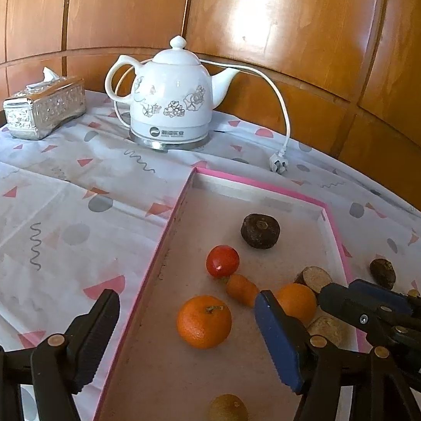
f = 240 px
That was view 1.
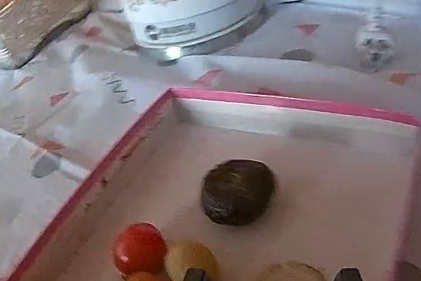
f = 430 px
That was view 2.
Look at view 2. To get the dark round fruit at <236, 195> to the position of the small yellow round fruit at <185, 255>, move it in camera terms 2.6 cm to the left, 3.1 cm down and 1.5 cm back.
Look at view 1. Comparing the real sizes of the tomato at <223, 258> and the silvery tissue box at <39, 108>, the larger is the silvery tissue box.
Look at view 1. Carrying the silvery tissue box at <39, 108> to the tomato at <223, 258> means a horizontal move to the right in the frame.
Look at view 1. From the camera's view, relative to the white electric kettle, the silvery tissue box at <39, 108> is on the left.
